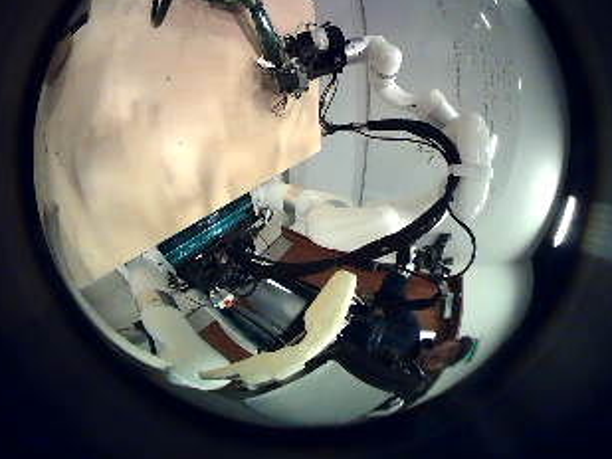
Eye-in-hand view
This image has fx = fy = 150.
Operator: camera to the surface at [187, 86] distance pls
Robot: ~13.9 cm.
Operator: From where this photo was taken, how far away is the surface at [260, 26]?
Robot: ~10.5 cm.
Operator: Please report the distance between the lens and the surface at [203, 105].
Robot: ~18.9 cm.
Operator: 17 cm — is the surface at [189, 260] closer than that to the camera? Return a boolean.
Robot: False
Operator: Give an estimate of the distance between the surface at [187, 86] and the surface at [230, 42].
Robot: ~15.7 cm.
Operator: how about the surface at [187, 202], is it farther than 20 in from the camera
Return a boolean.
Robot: False
